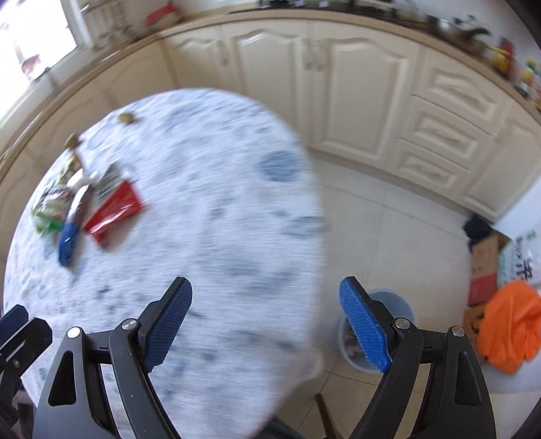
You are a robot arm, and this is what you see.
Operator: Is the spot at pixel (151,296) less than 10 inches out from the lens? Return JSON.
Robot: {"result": true}
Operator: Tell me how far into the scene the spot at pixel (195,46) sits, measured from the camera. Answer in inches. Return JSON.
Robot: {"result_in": 29.6}
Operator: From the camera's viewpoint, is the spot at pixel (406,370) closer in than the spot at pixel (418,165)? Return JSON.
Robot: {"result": true}
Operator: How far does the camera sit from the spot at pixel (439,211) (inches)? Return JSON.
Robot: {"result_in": 35.6}
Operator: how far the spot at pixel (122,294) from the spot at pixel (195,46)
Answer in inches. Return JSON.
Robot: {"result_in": 43.8}
